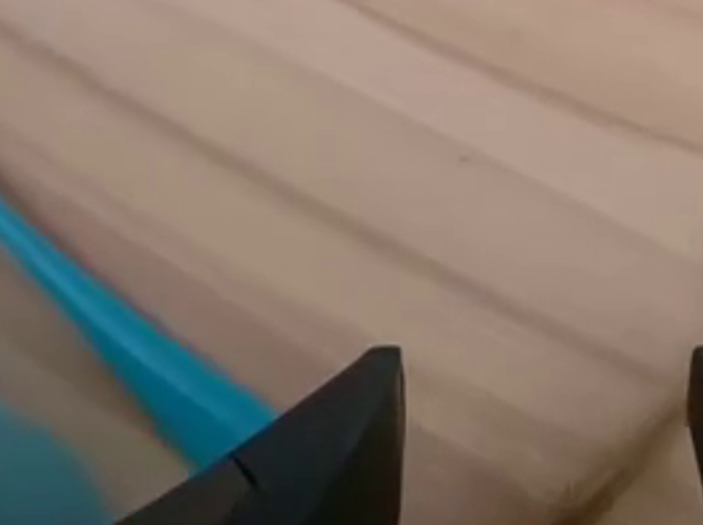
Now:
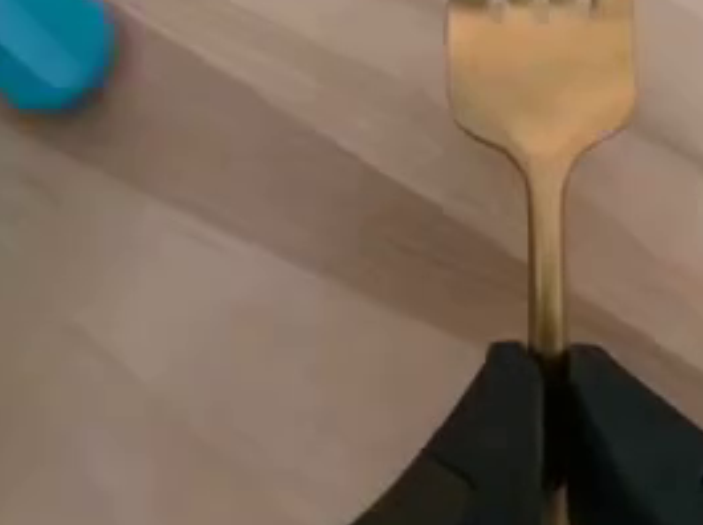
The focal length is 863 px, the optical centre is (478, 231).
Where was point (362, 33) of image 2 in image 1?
[592, 399]
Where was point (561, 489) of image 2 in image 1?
on the gripper
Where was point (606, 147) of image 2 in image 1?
out of view
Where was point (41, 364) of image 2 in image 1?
out of view
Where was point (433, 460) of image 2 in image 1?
on the gripper
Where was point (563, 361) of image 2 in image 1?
on the gripper
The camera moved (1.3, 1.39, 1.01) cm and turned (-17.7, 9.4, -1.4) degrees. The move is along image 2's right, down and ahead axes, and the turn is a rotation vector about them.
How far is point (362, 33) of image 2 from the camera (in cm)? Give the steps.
Match in image 1: (592, 399)
Lens distortion: small
With the camera's turn undone = (592, 399) rotated by (17.7, -9.4, 1.4) degrees = (447, 130)
Shift in y = 130 - 33 = 97 px
Pixels from centre = 130 - 231 = -101 px
Depth = (focal length * move down - pixels from centre * move ahead) / shift = (863 * 1.39 - (-101) * 1.01) / 97 = (1199.57 - (-102.01)) / 97 = 1301.58 / 97 = 13.4 cm
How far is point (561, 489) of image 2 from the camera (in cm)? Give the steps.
Match in image 1: it moves with the camera, so can't triangulate
Depth by eye ≈ 9.3 cm
